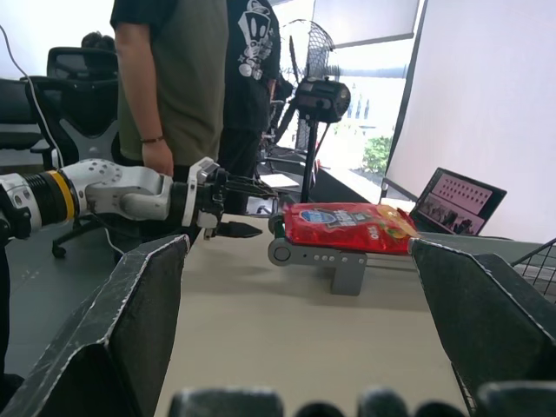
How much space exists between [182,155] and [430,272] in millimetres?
896

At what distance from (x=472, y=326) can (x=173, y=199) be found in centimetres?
38.8

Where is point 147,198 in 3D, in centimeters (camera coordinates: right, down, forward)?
(-15.2, -1.2, 41.1)

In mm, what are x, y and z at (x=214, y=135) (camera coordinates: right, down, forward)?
(-166, -206, 962)

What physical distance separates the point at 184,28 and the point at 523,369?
0.967 m

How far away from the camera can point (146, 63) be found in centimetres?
82.4

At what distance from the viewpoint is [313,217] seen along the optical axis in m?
0.478

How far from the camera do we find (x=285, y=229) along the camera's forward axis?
47.6cm

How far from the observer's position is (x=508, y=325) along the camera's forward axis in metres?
0.064

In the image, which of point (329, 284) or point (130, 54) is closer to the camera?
point (329, 284)

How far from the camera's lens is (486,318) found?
2.77 inches

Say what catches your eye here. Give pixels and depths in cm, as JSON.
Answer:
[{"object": "bag", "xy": [343, 228], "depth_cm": 45.2}, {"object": "person", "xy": [174, 78], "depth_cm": 87.8}]

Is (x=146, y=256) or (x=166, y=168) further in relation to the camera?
(x=166, y=168)

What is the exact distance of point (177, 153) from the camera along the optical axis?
3.023 feet

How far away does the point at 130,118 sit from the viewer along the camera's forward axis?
878 millimetres

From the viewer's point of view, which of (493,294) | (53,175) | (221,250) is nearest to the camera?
(493,294)

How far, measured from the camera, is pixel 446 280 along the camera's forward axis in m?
0.085

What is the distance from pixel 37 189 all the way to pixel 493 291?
1.349ft
